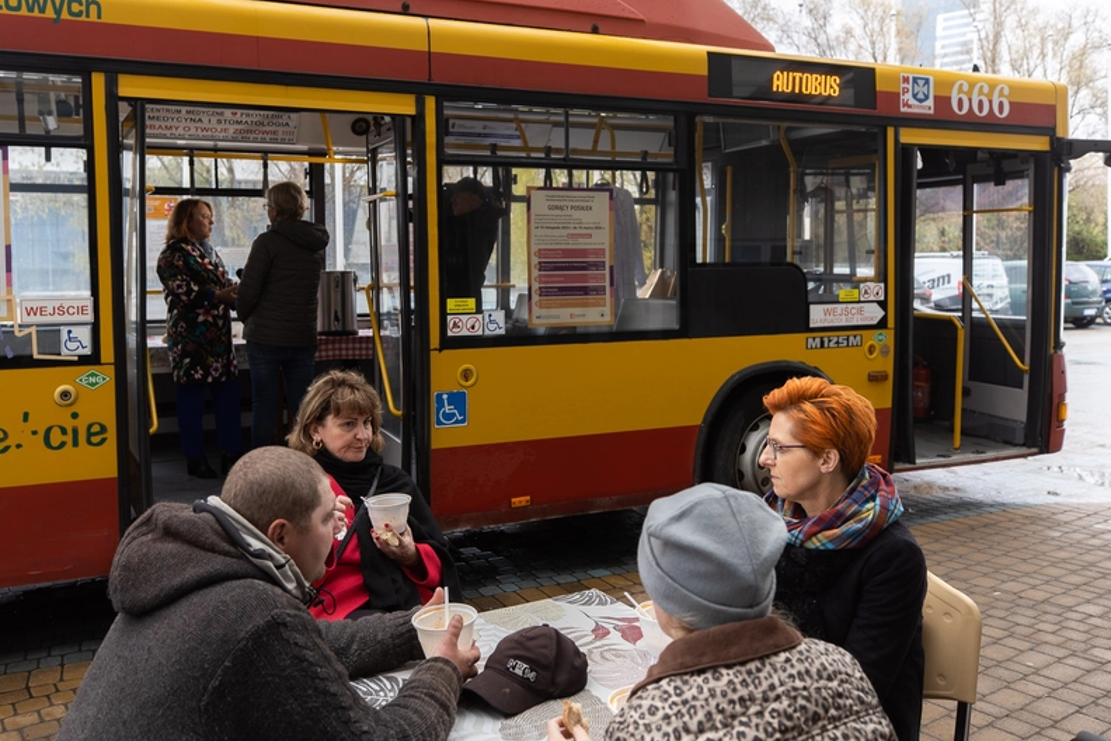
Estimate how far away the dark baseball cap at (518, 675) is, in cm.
223.4
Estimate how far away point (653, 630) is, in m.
2.006
